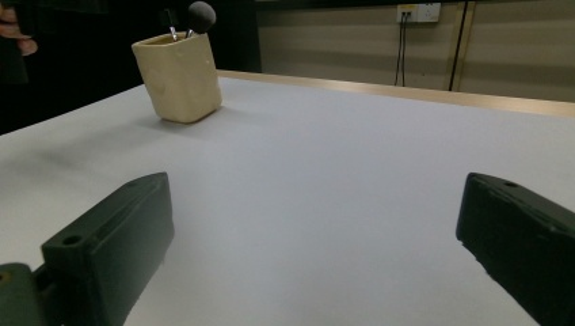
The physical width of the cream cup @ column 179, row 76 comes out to 98 millimetres.
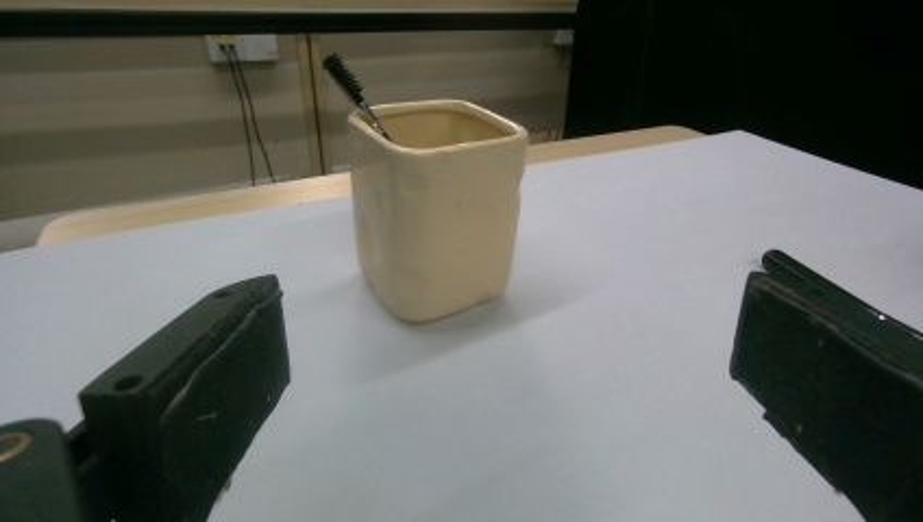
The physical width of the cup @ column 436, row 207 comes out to 94 millimetres.
